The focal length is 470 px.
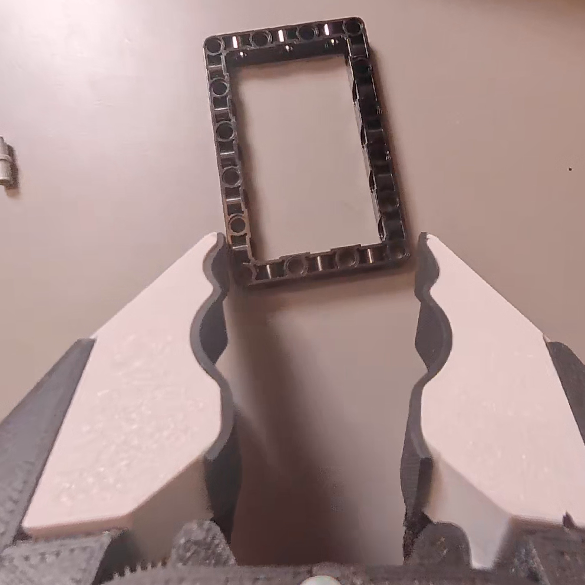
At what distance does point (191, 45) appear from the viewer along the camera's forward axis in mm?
171

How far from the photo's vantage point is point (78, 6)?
0.176m

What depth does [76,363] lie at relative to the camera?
8.9 cm

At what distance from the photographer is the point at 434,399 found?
7.9 cm

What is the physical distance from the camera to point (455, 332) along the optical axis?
9.2 cm

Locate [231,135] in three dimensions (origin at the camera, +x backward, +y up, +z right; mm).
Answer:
(-163, 54, -20)

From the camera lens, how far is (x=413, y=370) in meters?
0.147

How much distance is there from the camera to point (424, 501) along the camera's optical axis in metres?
0.074

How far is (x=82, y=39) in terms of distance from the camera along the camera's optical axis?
0.570 ft

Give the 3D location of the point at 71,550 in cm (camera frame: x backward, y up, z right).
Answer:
(-6.2, -3.2, -2.7)

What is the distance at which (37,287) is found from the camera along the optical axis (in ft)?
0.520

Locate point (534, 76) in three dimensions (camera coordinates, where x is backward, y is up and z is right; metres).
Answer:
(-0.161, 0.077, 0.087)
